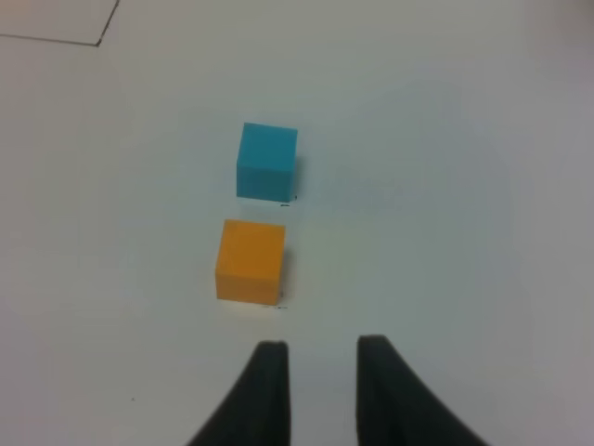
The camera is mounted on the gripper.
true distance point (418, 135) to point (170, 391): 283 mm.
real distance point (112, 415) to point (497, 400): 295 mm.
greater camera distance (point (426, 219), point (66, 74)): Point (66, 74).
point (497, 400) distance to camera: 347 mm.
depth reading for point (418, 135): 471 mm.
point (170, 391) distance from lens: 339 mm.
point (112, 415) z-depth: 108 mm.
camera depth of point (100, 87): 480 mm.
